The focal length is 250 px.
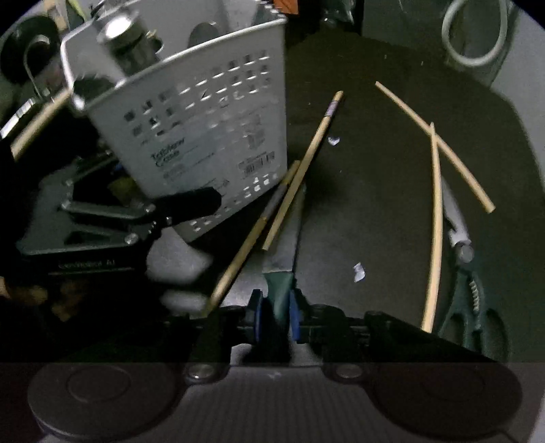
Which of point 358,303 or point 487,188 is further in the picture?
point 487,188

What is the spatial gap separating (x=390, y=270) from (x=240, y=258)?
0.374ft

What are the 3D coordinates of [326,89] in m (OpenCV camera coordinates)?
(0.066, -0.198, 0.290)

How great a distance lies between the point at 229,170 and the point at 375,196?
0.128 m

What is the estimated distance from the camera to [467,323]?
144mm

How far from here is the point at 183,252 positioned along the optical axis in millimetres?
192

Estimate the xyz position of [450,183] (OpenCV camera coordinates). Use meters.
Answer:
(0.181, -0.057, 0.213)

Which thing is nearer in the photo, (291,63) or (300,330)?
(300,330)

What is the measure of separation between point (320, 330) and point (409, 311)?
0.113 m

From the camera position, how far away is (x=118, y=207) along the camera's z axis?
0.112m

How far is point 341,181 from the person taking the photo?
0.716 ft

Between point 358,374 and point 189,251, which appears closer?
point 358,374

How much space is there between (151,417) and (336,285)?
0.156 m

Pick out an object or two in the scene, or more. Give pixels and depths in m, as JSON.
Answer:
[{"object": "knife", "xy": [284, 245], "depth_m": 0.190}, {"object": "holder", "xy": [204, 130], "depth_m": 0.126}, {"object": "black table", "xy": [375, 170], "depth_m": 0.223}]

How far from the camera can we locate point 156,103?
0.097 m

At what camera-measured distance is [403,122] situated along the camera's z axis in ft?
0.839

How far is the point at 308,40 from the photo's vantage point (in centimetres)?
39.1

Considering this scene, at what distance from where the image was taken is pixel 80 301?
0.158m
